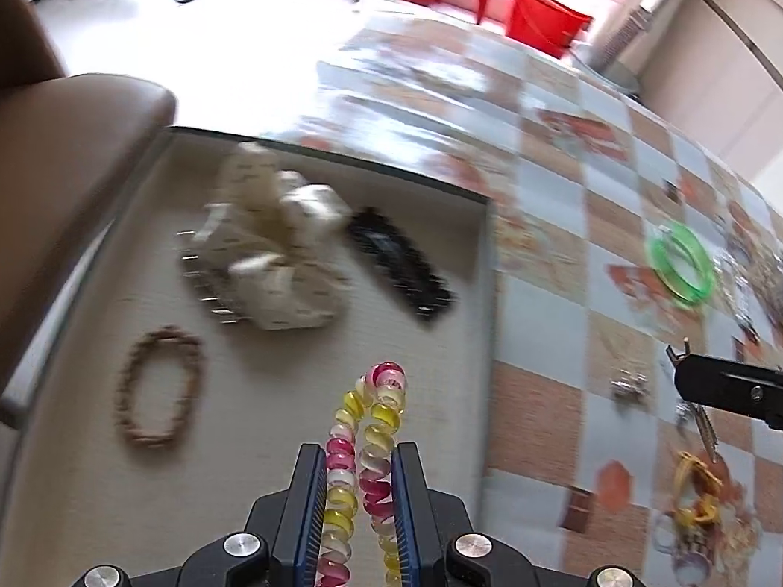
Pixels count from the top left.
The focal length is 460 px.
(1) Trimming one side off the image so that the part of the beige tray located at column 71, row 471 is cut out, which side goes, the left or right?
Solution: left
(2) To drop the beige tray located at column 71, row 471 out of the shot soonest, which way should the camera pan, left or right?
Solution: right
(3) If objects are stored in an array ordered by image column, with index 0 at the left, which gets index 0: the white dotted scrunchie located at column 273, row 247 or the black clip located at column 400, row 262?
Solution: the white dotted scrunchie
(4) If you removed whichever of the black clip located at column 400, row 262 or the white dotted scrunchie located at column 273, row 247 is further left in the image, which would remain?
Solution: the black clip
